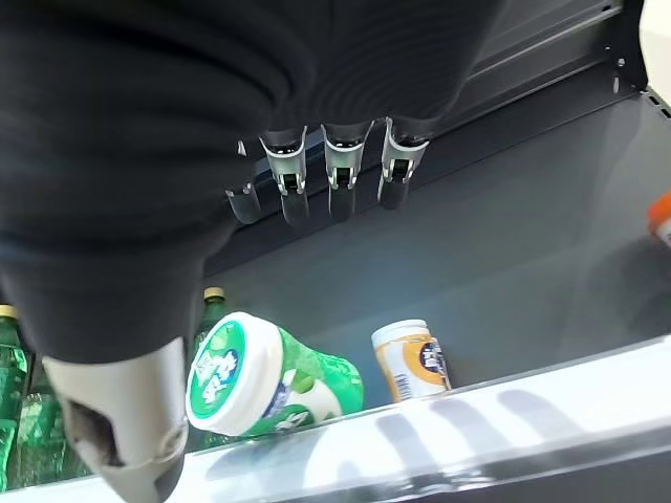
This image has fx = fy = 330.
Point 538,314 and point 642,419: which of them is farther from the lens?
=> point 538,314
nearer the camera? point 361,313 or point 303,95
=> point 303,95
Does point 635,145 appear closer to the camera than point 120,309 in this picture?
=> no
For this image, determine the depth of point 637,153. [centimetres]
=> 39.3
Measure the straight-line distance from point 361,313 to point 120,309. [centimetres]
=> 46.1
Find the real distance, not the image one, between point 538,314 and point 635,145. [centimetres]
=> 23.9
